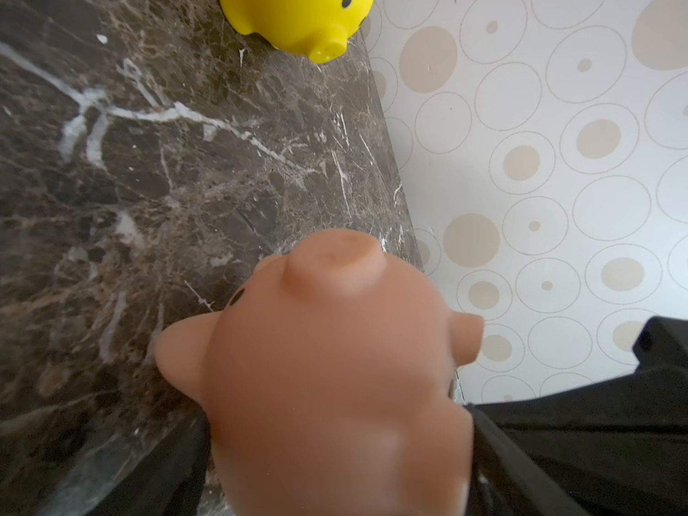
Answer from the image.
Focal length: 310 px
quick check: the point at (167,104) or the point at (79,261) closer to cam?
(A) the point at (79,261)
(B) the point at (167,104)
A

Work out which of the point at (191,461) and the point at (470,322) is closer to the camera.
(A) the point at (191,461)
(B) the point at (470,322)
A

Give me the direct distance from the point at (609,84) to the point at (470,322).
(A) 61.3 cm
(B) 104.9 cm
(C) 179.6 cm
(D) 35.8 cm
A

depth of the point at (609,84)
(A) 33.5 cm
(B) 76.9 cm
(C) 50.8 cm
C

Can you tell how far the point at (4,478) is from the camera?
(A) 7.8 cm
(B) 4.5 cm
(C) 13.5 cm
A

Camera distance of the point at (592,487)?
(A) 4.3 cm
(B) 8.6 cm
B

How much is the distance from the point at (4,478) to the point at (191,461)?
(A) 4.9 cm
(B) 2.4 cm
A

